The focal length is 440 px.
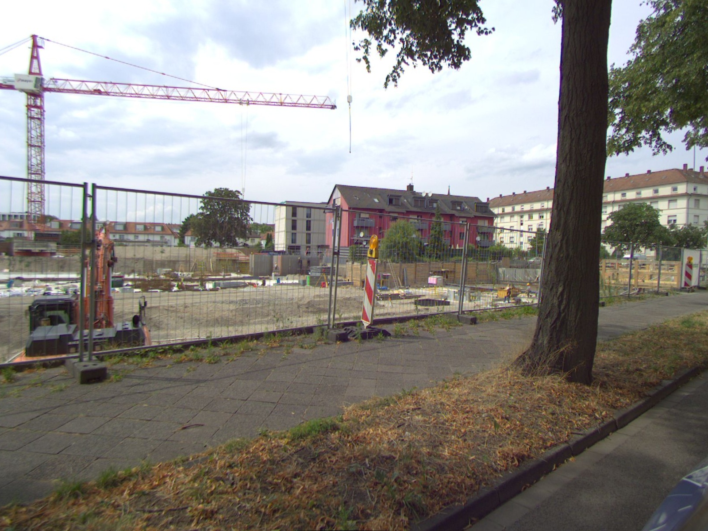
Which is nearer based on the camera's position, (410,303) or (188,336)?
(188,336)

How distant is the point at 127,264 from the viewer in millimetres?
75201

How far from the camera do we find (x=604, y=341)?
735cm

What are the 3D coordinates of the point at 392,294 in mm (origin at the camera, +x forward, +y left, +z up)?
(47222, -4089, -2933)

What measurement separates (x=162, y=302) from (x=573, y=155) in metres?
28.0

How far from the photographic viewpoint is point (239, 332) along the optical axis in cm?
2381

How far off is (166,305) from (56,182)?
24328mm

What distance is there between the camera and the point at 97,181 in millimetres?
4547

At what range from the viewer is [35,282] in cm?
4932

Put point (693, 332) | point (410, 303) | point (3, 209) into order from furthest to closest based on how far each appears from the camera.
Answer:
1. point (410, 303)
2. point (693, 332)
3. point (3, 209)

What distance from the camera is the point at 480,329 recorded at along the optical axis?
8131 millimetres

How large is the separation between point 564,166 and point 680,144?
45.6ft

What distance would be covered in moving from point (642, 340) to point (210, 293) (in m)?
30.2

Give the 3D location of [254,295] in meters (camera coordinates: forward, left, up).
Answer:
(32.33, 7.39, -2.17)

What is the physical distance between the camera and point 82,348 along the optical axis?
10.2m

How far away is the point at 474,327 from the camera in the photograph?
27.4 ft

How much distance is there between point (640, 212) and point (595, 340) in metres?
73.7

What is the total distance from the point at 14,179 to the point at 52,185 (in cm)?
30

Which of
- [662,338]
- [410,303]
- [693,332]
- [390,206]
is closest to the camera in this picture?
[662,338]

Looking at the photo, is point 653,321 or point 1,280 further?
point 1,280

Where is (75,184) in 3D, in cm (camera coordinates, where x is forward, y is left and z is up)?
(446, 288, 81)

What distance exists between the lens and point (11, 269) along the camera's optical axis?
68.1 metres

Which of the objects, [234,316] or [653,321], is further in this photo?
[234,316]
